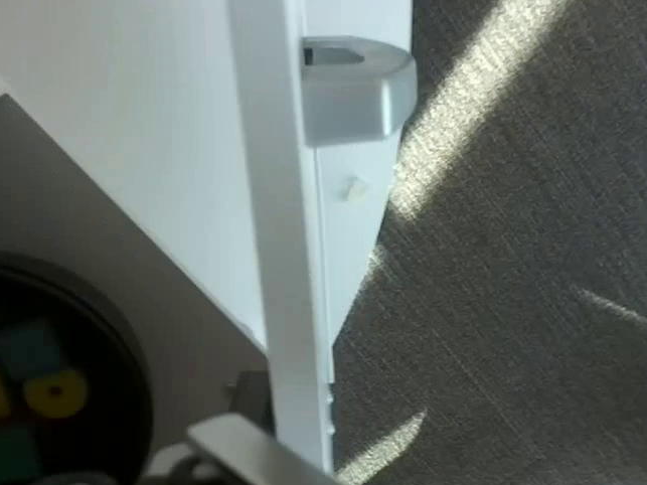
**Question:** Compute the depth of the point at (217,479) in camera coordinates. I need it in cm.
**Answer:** Roughly 10.5 centimetres.

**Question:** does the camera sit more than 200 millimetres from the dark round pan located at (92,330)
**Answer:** Yes

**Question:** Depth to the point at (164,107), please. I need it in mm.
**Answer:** The camera is 439 millimetres from the point at (164,107).

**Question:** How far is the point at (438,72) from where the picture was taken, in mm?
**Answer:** That's 1189 millimetres.

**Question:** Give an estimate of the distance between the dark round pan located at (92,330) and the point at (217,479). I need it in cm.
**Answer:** It's about 31.2 centimetres.

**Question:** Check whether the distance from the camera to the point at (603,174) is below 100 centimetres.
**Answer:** No

